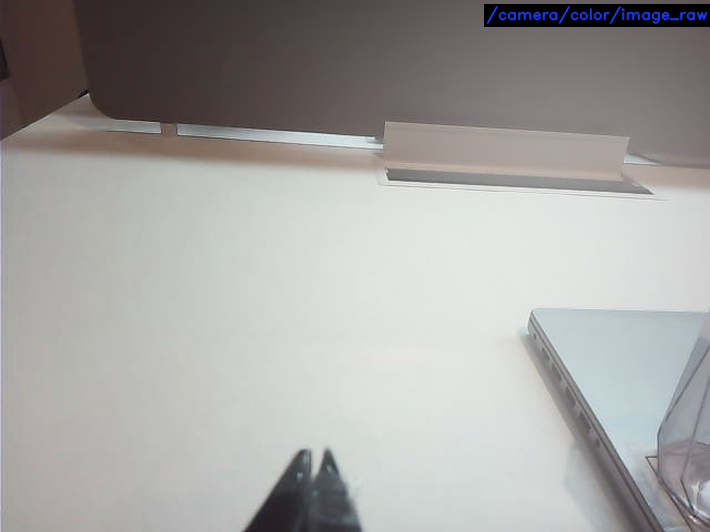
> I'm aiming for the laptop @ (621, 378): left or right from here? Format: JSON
{"estimate": "right"}
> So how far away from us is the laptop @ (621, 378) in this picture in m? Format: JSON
{"estimate_m": 0.327}
